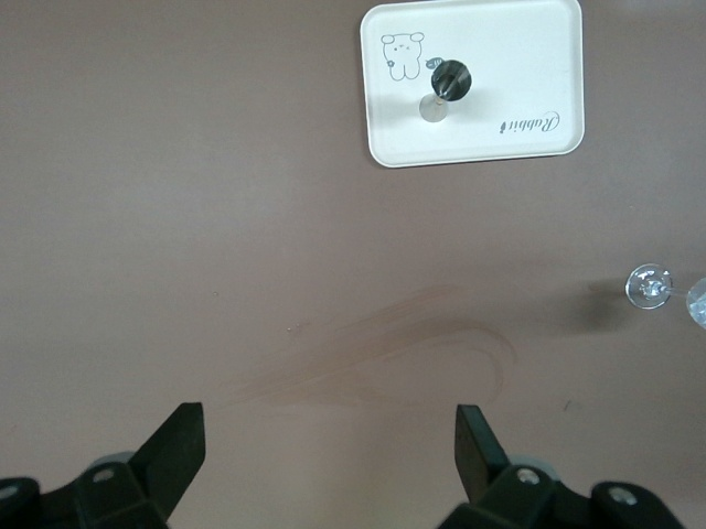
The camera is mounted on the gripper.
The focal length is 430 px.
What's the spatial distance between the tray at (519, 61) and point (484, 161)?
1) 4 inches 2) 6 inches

2

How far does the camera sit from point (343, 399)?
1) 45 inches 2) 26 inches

2

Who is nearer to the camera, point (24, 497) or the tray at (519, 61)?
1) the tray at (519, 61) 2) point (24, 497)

2

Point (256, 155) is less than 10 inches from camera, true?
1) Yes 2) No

2

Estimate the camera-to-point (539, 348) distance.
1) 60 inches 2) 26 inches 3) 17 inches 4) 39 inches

2

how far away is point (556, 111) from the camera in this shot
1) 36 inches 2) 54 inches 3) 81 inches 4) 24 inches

4

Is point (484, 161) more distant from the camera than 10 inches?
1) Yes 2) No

1

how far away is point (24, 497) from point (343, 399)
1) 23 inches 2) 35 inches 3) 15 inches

1

